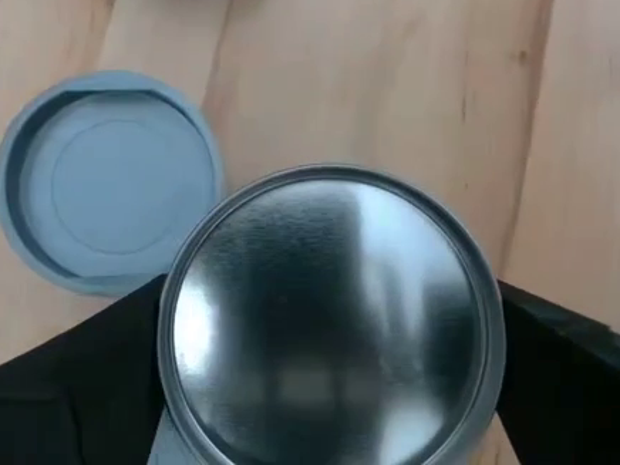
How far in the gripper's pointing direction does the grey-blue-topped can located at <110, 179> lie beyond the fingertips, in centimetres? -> 3.5 centimetres
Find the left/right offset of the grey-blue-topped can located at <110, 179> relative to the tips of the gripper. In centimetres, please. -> left by 6.2 centimetres
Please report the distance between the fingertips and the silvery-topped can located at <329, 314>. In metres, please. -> 0.017 metres
